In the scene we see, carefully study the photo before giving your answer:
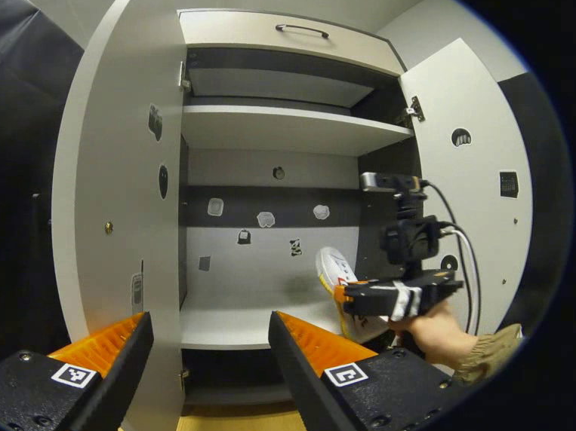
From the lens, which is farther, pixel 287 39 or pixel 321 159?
pixel 321 159

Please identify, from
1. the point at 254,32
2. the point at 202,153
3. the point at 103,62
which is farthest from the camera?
the point at 202,153

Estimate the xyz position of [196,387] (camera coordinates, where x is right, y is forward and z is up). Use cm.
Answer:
(-15.7, 38.0, -44.0)

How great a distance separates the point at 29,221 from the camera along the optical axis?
1.261ft

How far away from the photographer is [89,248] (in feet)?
0.298

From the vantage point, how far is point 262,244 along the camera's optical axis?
1.903ft

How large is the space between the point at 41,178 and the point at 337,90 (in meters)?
0.908

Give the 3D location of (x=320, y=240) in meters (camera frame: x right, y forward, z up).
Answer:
(0.087, 0.624, -0.073)

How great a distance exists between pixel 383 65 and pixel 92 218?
2.033 ft

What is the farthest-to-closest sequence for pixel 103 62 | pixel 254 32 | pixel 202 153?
pixel 202 153 → pixel 254 32 → pixel 103 62

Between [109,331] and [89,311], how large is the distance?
19 mm

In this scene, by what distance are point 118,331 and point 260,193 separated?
487mm

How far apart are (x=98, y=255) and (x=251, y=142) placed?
0.450 metres

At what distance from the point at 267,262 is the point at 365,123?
42.1 cm

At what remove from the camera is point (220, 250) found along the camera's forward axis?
0.555 metres

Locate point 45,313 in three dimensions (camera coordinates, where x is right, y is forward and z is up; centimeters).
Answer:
(-71.6, 40.6, -38.0)

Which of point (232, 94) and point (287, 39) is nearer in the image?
point (287, 39)

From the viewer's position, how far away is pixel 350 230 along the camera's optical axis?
645 millimetres

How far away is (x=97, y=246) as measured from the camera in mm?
99

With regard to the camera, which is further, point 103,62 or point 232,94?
point 232,94

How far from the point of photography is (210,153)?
527 millimetres

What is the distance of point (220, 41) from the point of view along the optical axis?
1.112 feet

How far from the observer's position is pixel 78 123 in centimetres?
7.6
